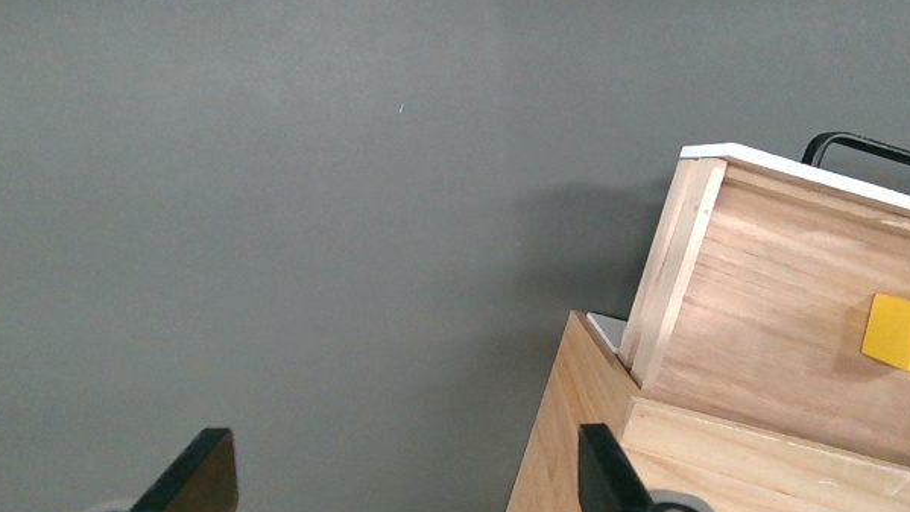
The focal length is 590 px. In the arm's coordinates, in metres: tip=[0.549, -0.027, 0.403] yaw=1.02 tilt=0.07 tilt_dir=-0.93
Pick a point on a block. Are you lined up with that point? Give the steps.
Block: pixel (898, 331)
Going straight down, the gripper lands at: (446, 242)
Error right in the image ≈ 0.339 m
Error up in the image ≈ -0.053 m
Image right, in the arm's axes = (cos(yaw), sin(yaw)) = (cos(1.02), sin(1.02)) = (0.523, 0.852)
Image up, in the arm's axes = (-sin(yaw), cos(yaw)) = (-0.852, 0.523)
Move = error right × image right + error up × image up = 0.339 × (0.523, 0.852) + (-0.053) × (-0.852, 0.523) = (0.222, 0.261) m
New position = tip + move = (0.549, -0.027) + (0.222, 0.261) = (0.771, 0.234) m
Length of the move = √(0.222² + 0.261²) = 0.343 m
Lined up (within 0.02 m)? 0.343 ≥ 0.02, so no
